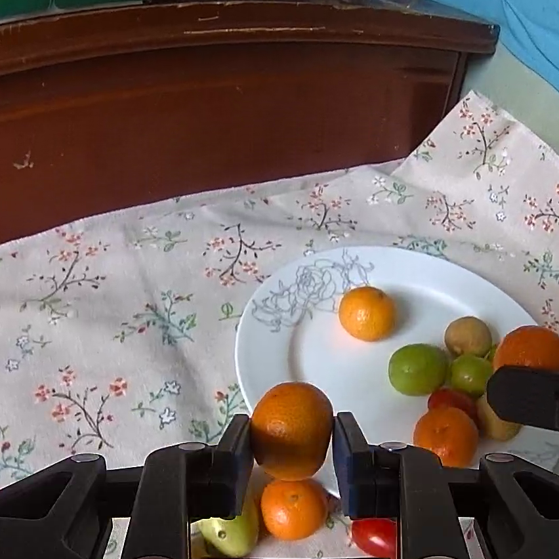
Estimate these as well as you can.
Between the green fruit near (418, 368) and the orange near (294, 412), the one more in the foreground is the orange.
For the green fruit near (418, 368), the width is 32 millimetres.
